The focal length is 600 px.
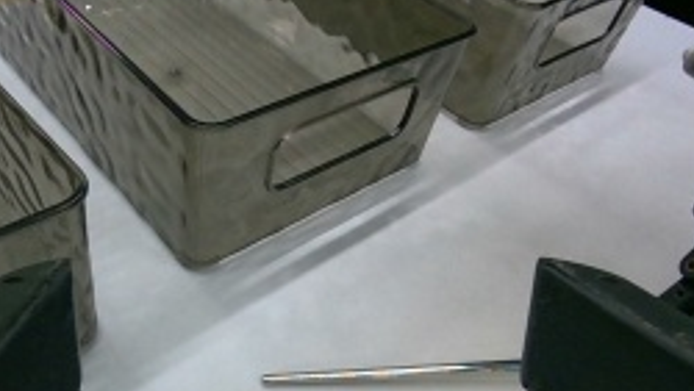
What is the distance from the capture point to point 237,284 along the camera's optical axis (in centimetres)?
24.7

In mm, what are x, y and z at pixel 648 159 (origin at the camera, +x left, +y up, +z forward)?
(-173, 20, 383)

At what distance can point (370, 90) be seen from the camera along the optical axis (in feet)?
0.82

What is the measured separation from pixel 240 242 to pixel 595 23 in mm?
261

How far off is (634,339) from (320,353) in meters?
0.17

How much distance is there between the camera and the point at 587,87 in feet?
1.42

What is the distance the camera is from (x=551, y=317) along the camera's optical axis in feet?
0.30

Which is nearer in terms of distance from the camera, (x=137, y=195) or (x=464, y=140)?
(x=137, y=195)

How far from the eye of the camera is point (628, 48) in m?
0.49

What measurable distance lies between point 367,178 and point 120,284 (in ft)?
0.42

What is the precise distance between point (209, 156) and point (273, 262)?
0.07 meters

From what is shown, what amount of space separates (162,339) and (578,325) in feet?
0.56

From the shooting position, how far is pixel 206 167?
209 mm

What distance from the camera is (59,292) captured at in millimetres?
82

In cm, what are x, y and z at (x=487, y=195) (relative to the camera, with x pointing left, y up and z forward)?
(-7.0, -0.1, 32.6)

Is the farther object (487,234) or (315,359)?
(487,234)

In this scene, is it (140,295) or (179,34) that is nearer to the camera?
(140,295)

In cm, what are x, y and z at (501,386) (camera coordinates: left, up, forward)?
(-5.9, -7.5, 24.0)

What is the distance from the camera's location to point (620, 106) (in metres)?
0.42

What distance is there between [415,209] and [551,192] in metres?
0.08

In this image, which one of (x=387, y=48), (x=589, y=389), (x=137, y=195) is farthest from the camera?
(x=387, y=48)

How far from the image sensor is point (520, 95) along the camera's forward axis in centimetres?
37.4

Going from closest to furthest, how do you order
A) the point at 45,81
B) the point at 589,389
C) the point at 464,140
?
the point at 589,389
the point at 45,81
the point at 464,140
